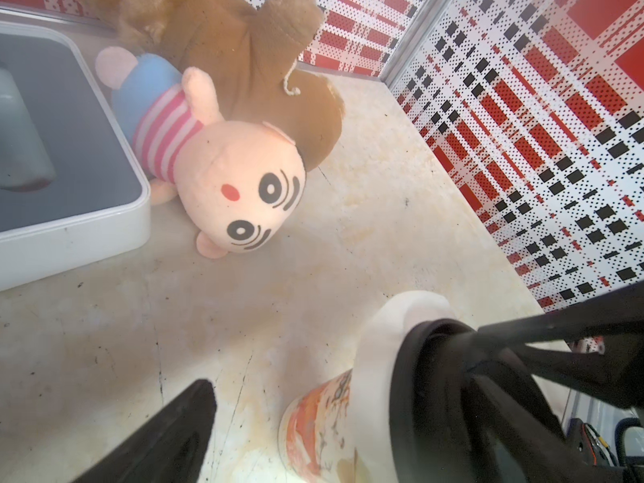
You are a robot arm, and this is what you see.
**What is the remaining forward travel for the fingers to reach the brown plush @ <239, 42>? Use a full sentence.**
Moving straight along its axis, the tool tip reaches the level of the brown plush @ <239, 42> after 9.5 inches.

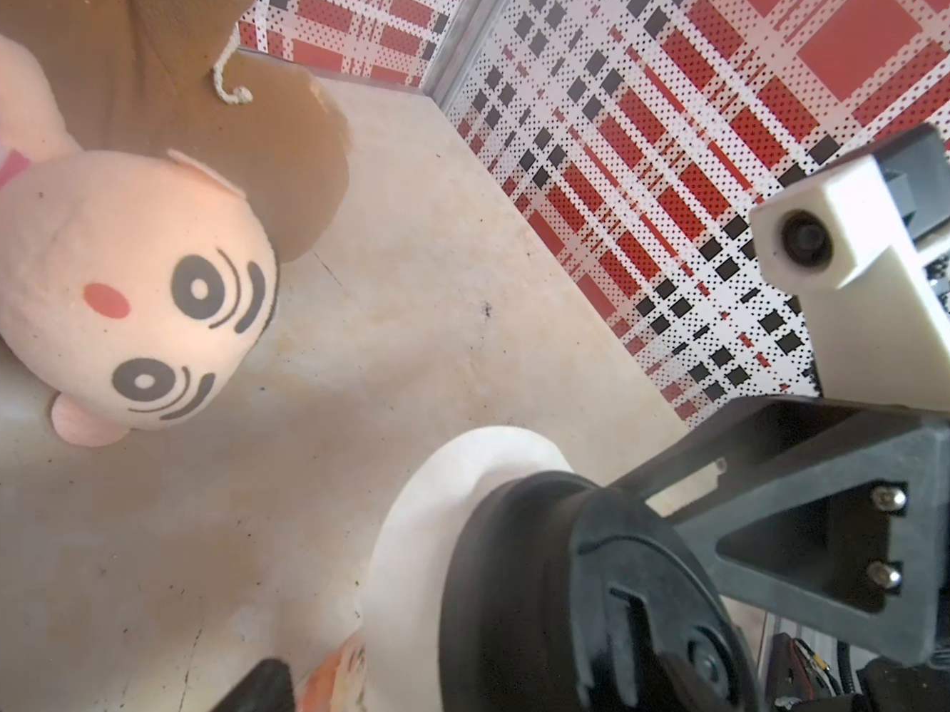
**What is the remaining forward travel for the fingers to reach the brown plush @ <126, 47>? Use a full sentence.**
Moving straight along its axis, the tool tip reaches the level of the brown plush @ <126, 47> after 8.2 inches.

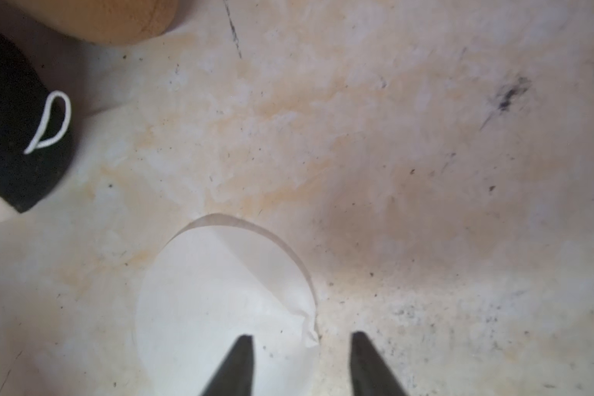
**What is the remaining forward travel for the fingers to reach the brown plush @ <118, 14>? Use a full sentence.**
Moving straight along its axis, the tool tip reaches the level of the brown plush @ <118, 14> after 3.7 inches.

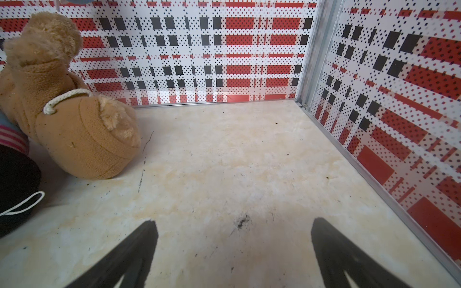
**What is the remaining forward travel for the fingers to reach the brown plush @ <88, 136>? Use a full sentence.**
Moving straight along its axis, the tool tip reaches the level of the brown plush @ <88, 136> after 4.7 inches.

